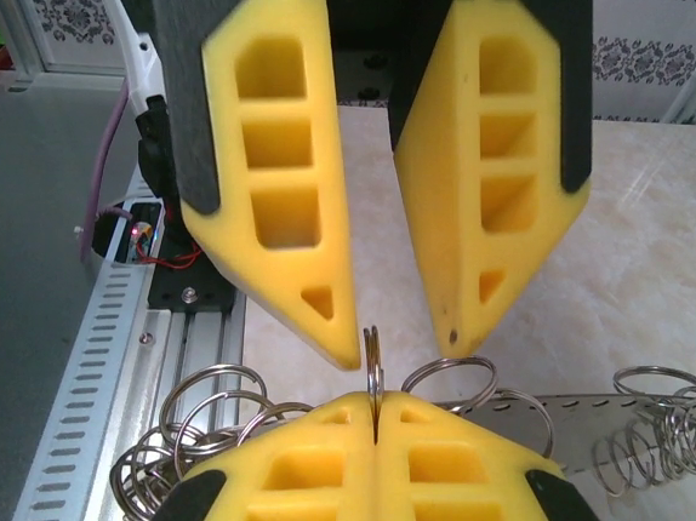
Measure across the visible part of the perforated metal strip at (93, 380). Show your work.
Real size: about 4.2 cm
Endpoints: (65, 371), (116, 388)
Size in the image = sqrt((116 - 65)^2 + (388 - 371)^2) = 54 px
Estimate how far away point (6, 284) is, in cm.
39.8
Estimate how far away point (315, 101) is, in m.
0.075
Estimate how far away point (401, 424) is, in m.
0.077
